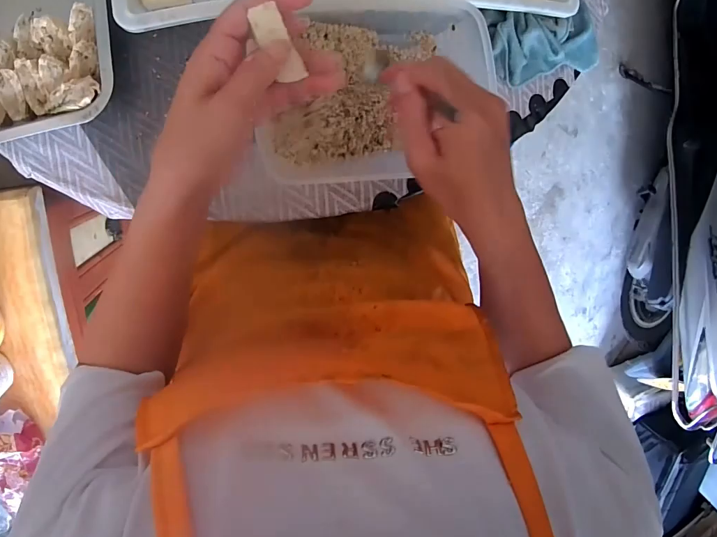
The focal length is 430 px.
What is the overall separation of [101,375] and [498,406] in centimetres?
28.1

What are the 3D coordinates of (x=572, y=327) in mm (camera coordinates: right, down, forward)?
(852, 238, 1522)

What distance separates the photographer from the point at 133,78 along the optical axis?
327 millimetres

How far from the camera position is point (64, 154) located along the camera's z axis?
0.332 metres

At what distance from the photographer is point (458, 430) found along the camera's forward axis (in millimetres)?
231

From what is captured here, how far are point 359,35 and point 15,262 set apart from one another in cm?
55.5

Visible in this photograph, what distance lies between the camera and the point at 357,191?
415 millimetres

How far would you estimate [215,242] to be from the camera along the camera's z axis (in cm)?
42.1

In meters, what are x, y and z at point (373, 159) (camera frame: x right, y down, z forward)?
(0.017, -0.102, 0.398)

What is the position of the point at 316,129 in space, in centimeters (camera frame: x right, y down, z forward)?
(-3.3, -11.8, 35.1)

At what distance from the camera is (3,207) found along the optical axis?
444mm

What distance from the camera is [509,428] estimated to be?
0.233 meters

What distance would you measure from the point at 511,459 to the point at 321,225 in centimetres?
30.1

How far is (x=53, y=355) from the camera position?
52.5 cm

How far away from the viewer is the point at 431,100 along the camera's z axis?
0.255m
